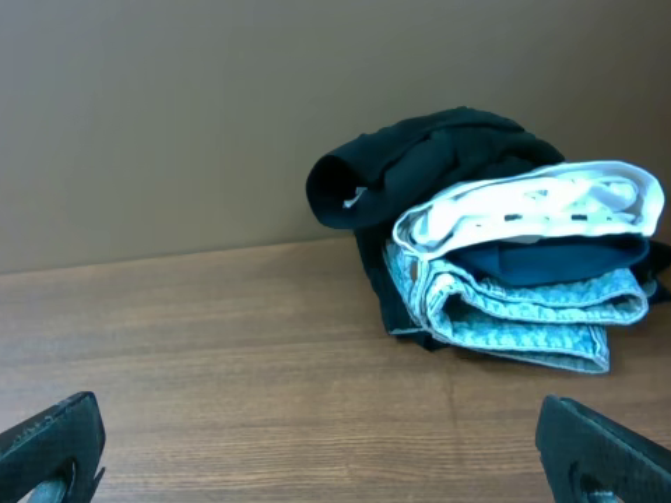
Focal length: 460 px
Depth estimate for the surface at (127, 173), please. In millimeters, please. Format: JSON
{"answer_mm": 591}

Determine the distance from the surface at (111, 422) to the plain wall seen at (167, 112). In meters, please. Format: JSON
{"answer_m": 0.364}

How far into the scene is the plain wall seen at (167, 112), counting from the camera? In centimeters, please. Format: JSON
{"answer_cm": 55.2}

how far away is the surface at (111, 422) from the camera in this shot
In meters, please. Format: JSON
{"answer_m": 0.363}

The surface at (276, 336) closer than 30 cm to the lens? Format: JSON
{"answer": false}

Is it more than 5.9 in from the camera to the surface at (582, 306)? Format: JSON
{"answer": true}

